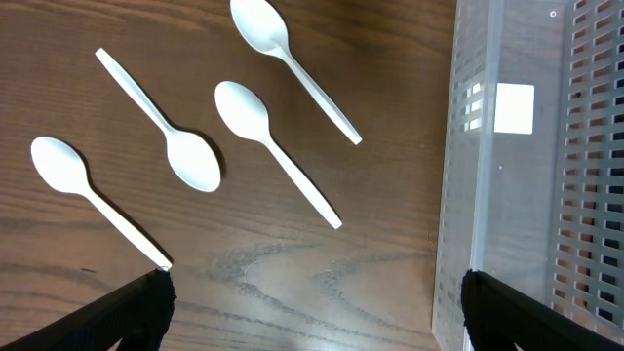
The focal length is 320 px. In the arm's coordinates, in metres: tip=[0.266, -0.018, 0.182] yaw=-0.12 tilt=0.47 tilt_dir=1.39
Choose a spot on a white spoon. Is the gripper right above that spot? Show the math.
White spoon: pixel (59, 165)
Going straight down, the gripper lands at: (306, 216)
Offset right in the picture ~ -0.223 m
Offset up in the picture ~ 0.046 m
Picture right, in the arm's axes = (cos(yaw), sin(yaw)) = (cos(-0.12), sin(-0.12)) = (0.993, -0.120)
Picture up, in the arm's axes = (-sin(yaw), cos(yaw)) = (0.120, 0.993)
Move = offset right * picture right + offset up * picture up = -0.223 * (0.993, -0.120) + 0.046 * (0.120, 0.993) = (-0.216, 0.072) m
Target = tip + move = (0.266, -0.018) + (-0.216, 0.072) = (0.050, 0.054) m
Length of the move = sqrt((-0.216)**2 + 0.072**2) = 0.228 m
Lined up (within 0.02 m)? 0.228 >= 0.02, so no
